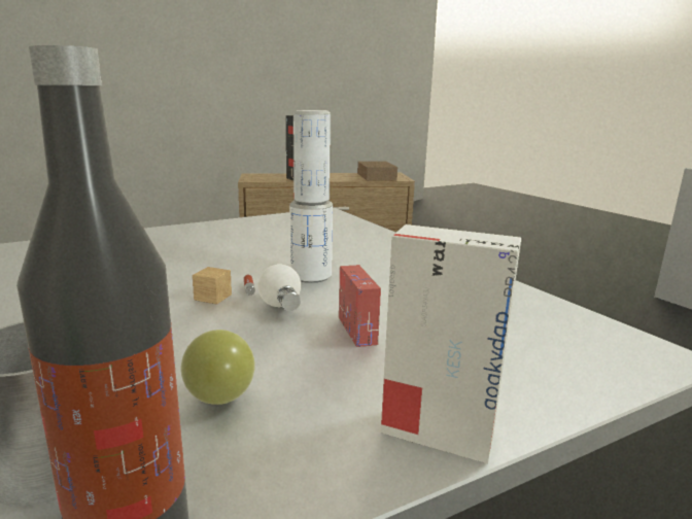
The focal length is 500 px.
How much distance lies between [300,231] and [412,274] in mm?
389

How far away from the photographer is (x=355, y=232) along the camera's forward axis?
1073 mm

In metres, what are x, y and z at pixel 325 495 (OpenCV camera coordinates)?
(-0.015, 0.174, 0.370)

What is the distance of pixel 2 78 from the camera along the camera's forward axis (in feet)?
7.32

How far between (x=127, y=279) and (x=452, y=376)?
0.26 m

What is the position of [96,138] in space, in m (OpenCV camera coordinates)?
(-0.123, -0.060, 0.240)

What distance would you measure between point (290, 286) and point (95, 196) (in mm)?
422

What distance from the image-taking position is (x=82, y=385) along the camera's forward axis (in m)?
0.25

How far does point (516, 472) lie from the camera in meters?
0.42

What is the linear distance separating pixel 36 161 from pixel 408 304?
2629mm

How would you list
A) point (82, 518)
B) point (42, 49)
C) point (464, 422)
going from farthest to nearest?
1. point (464, 422)
2. point (82, 518)
3. point (42, 49)

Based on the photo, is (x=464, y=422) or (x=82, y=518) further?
(x=464, y=422)

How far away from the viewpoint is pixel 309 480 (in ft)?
1.26

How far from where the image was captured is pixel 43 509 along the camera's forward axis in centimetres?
34.3

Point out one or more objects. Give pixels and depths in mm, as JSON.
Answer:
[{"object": "ball", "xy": [217, 367], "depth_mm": 437}, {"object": "can", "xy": [311, 241], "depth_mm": 756}, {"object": "block", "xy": [211, 285], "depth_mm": 684}, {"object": "bulb", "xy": [280, 286], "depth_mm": 651}]

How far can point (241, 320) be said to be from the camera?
25.40 inches

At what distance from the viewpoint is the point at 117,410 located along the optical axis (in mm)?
259

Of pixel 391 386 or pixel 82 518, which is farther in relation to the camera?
pixel 391 386
